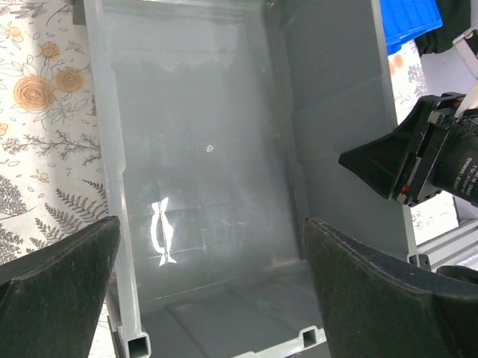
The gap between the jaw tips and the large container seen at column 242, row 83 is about 13.6 inches.
